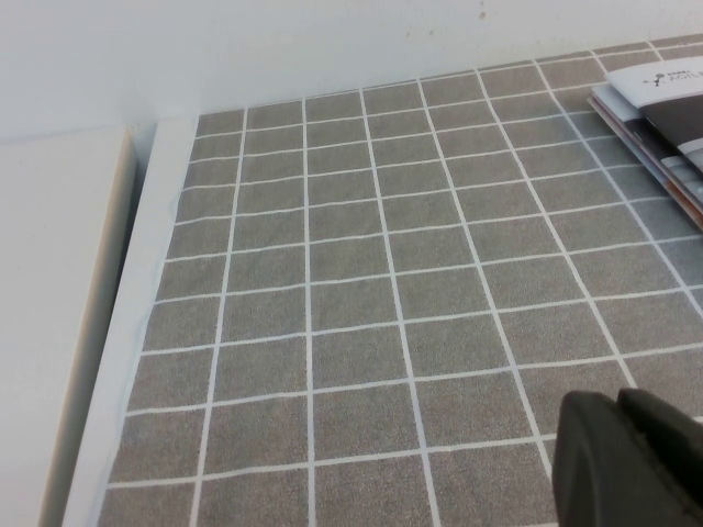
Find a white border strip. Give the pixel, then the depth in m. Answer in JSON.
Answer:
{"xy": [133, 331], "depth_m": 0.400}

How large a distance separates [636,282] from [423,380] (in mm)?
137

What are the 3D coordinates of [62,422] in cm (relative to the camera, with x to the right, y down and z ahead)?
(-15.2, 8.0, 35.6)

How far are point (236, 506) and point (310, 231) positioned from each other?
0.20 meters

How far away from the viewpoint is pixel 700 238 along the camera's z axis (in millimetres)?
397

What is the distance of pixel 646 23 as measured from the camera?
577 mm

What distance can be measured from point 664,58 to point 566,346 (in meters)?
0.34

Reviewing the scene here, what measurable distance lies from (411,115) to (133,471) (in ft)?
1.16

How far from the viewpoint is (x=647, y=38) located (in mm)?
587

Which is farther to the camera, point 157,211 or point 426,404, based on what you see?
point 157,211

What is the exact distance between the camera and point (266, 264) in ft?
1.41

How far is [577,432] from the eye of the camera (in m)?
0.10

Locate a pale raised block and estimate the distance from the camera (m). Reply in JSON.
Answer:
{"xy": [49, 307], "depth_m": 0.426}

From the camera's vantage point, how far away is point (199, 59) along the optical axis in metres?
0.56

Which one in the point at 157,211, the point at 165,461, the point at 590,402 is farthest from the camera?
the point at 157,211

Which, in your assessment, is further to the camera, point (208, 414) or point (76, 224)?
point (76, 224)

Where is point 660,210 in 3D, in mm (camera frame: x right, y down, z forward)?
(196, -39, 419)

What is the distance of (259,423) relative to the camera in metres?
0.33

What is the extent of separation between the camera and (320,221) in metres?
0.46
